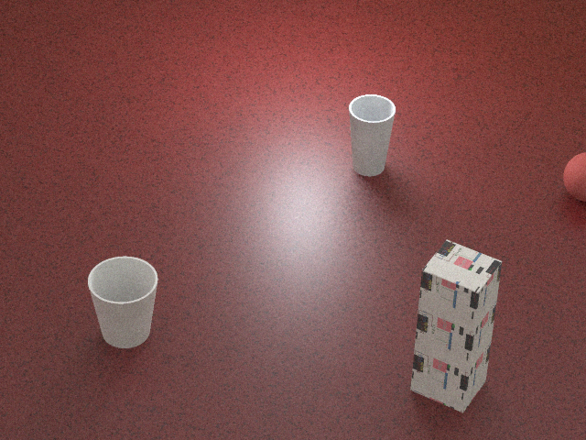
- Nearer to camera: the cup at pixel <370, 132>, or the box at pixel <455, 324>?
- the box
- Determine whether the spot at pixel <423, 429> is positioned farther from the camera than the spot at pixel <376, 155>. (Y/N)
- N
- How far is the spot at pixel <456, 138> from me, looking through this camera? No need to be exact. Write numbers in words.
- two hundred fifty-eight centimetres
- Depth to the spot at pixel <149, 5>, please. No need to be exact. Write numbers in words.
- two hundred eighty-four centimetres
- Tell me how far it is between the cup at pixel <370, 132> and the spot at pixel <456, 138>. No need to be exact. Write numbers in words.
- twenty centimetres
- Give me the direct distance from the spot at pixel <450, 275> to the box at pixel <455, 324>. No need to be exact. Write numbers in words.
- seven centimetres
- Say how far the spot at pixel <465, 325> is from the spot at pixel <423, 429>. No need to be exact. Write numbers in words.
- sixteen centimetres
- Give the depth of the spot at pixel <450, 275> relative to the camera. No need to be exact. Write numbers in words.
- two hundred three centimetres
